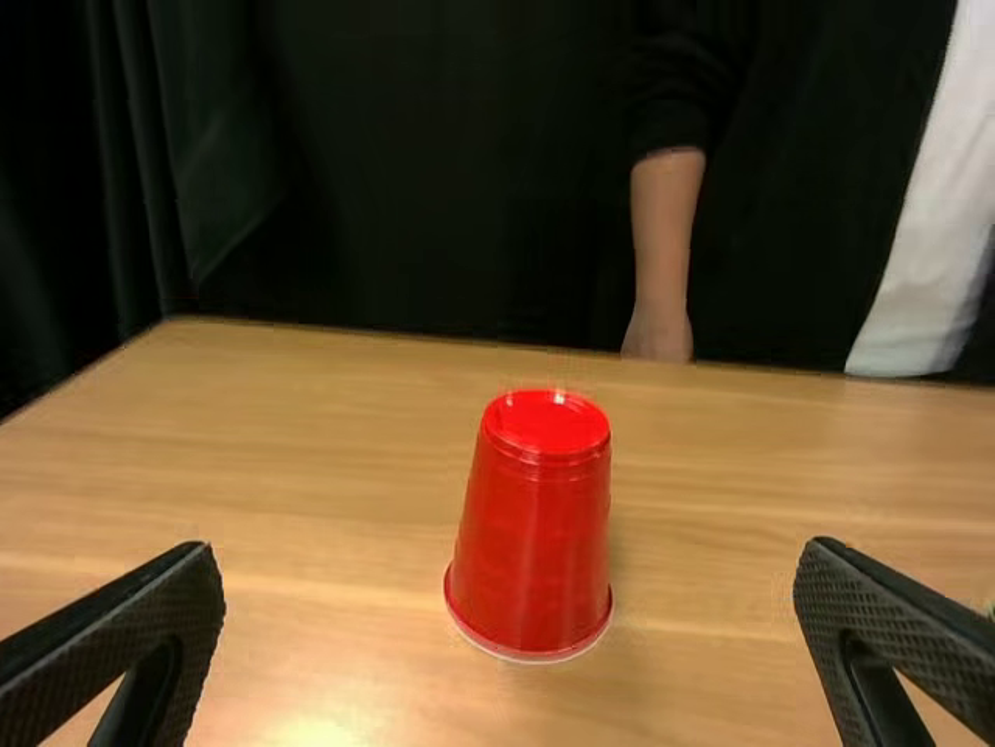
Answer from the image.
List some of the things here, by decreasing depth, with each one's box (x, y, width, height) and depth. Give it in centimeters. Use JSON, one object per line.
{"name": "black curtain", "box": [0, 0, 633, 412], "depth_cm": 67.3}
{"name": "red plastic cup", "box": [443, 391, 170, 272], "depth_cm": 28.8}

